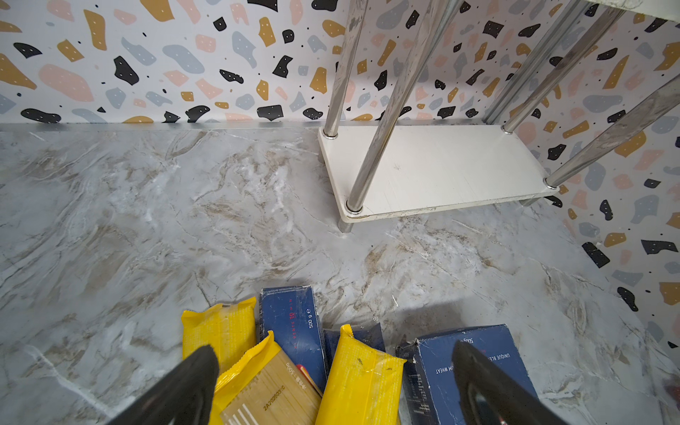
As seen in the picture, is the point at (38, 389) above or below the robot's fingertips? Below
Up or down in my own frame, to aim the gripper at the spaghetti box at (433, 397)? Down
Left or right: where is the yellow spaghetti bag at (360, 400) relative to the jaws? Right
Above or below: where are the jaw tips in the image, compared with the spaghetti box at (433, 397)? Above
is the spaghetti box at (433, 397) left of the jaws Nope
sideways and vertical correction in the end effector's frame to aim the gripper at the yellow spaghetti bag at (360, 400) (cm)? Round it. Right by 3 centimetres; down by 19 centimetres
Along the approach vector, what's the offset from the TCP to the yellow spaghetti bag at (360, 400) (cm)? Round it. 9 centimetres
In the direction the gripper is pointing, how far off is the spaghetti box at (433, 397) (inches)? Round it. 4 inches
